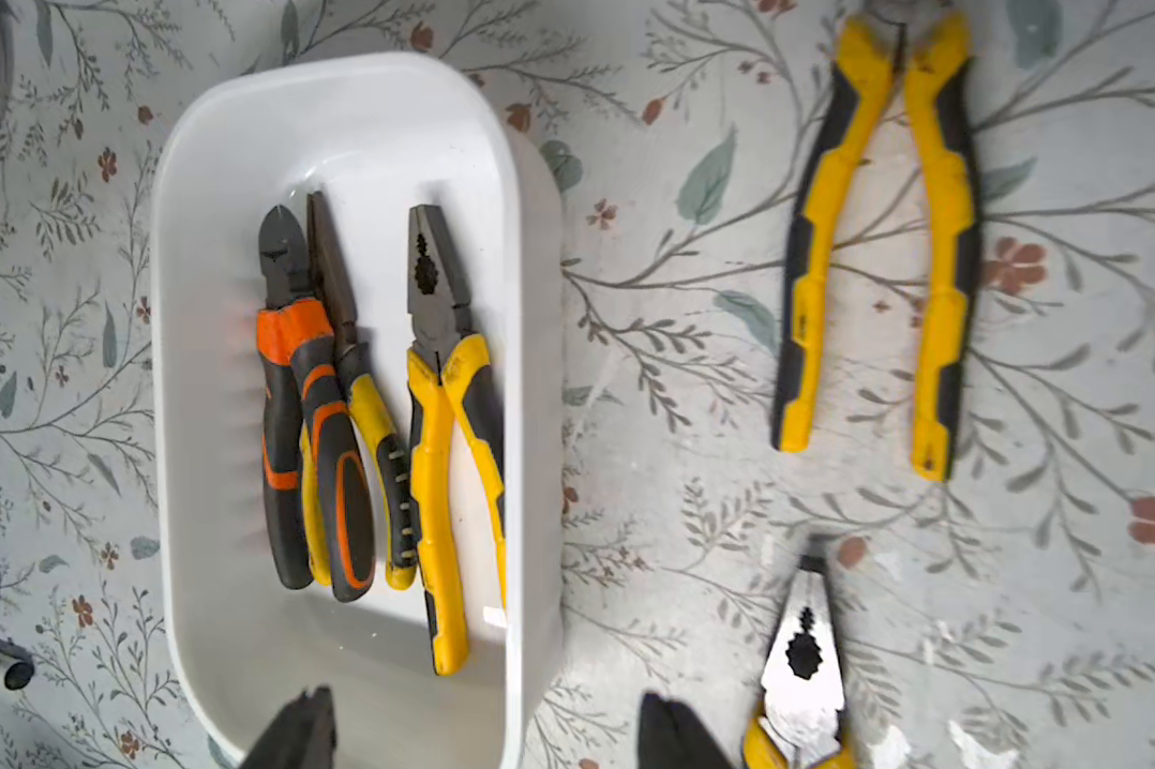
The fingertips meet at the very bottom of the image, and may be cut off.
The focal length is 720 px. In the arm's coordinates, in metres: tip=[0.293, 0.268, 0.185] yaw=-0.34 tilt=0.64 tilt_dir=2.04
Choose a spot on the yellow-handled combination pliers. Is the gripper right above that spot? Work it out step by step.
Yellow-handled combination pliers: at (906, 31)
Going straight down, the gripper lands at: (740, 471)
Offset right in the image ≈ 0.045 m
Offset up in the image ≈ 0.126 m
Image right, in the arm's axes = (cos(yaw), sin(yaw)) = (cos(-0.34), sin(-0.34)) = (0.943, -0.333)
Image up, in the arm's axes = (-sin(yaw), cos(yaw)) = (0.333, 0.943)
Move = offset right × image right + offset up × image up = 0.045 × (0.943, -0.333) + 0.126 × (0.333, 0.943) = (0.084, 0.104) m
New position = tip + move = (0.293, 0.268) + (0.084, 0.104) = (0.377, 0.372) m
Distance to move = √(0.084² + 0.104²) = 0.134 m
Lined up (within 0.02 m)? 0.134 ≥ 0.02, so no
